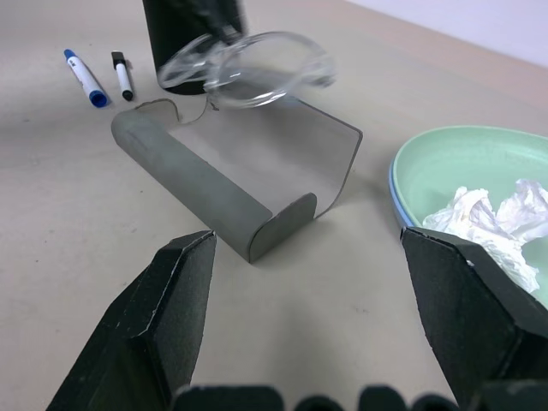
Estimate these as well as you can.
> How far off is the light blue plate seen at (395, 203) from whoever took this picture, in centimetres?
I'd say 19.7 cm.
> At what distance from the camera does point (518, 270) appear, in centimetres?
16.7 cm.
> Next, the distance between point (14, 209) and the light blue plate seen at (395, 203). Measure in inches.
approx 8.5 in
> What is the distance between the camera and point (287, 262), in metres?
It's about 0.185 m away.
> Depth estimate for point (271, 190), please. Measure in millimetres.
Its depth is about 225 mm.
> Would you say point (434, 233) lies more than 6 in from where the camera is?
No
